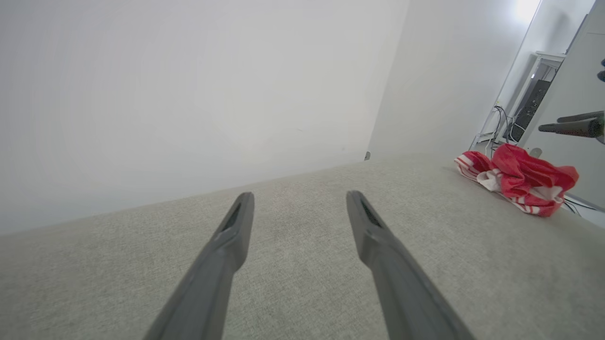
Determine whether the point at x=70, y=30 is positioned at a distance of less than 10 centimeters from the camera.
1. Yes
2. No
2
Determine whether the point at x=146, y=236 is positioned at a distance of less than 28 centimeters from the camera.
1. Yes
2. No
1
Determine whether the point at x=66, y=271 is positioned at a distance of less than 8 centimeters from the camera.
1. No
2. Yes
1
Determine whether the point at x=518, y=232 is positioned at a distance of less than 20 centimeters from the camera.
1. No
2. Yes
1
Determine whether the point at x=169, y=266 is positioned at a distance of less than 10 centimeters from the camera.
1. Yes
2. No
2
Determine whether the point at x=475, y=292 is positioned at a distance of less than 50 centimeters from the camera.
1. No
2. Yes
2
